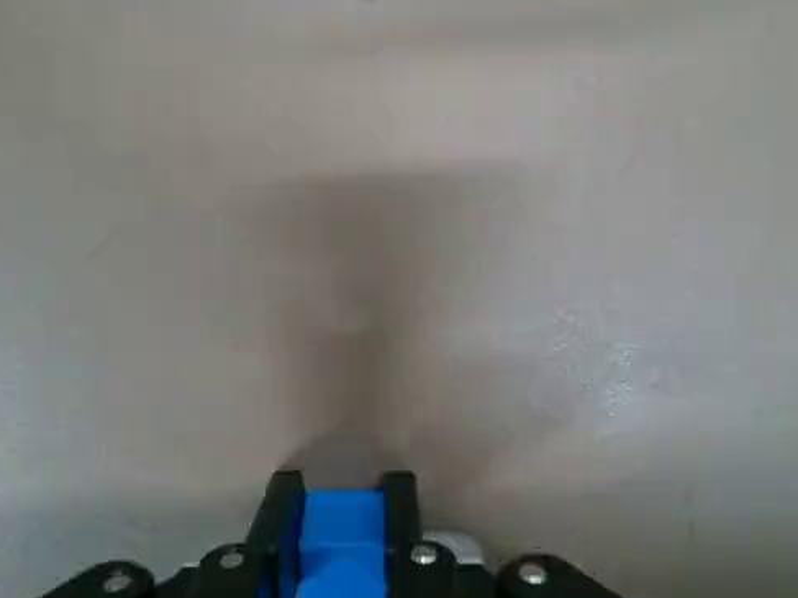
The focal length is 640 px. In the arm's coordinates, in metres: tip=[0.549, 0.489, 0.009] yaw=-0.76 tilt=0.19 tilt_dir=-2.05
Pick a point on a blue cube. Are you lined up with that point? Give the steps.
Blue cube: at (338, 549)
Spot straight below the gripper: (350, 498)
Gap right in the picture ~ -0.003 m
Gap up in the picture ~ 0.006 m (measured in the arm's xy plane; from this camera angle, the point appears below the landing spot)
Picture right, in the arm's axes = (cos(yaw), sin(yaw)) = (cos(-0.76), sin(-0.76)) = (0.725, -0.689)
Picture up, in the arm's axes = (-sin(yaw), cos(yaw)) = (0.689, 0.725)
Move = gap right * picture right + gap up * picture up = -0.003 * (0.725, -0.689) + 0.006 * (0.689, 0.725) = (0.002, 0.006) m
New position = tip + move = (0.549, 0.489) + (0.002, 0.006) = (0.551, 0.495) m
Distance to move = sqrt(0.002**2 + 0.006**2) = 0.006 m
Lined up (within 0.02 m)? 0.006 < 0.02, so yes
